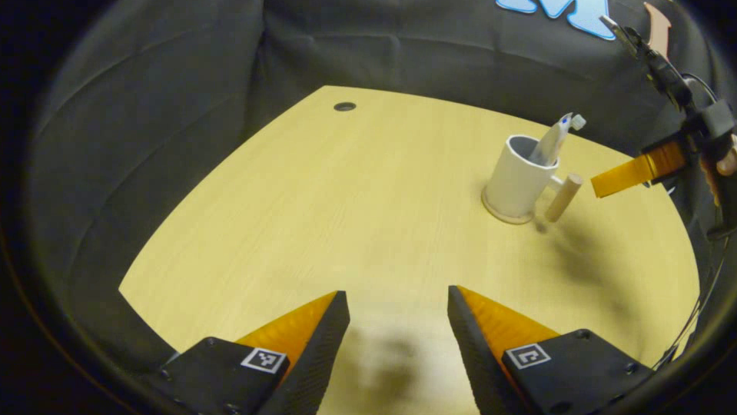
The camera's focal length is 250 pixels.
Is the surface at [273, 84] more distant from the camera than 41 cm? Yes.
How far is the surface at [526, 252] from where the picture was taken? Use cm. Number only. 30.5
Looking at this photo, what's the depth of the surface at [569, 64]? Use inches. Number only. 17.3
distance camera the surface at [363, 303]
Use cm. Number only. 27.4
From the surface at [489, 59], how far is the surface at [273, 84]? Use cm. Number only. 86.0
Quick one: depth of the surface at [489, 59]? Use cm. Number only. 55.6
